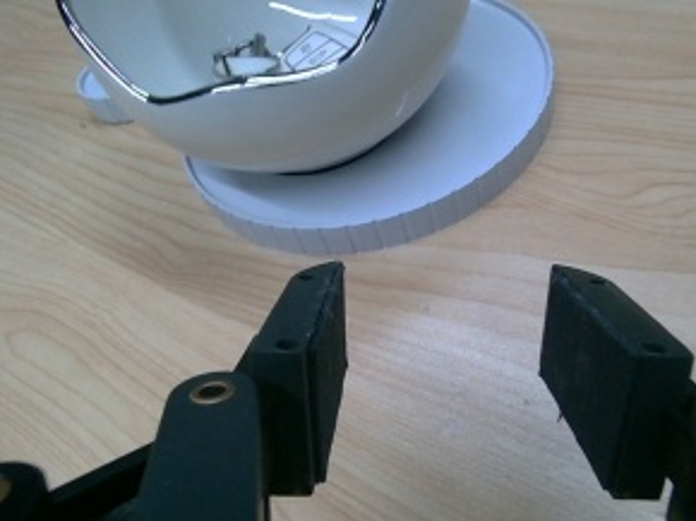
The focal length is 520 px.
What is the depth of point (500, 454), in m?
0.147
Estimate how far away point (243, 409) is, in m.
0.067
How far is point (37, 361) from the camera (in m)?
0.200
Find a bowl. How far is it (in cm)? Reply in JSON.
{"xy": [270, 85], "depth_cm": 14.6}
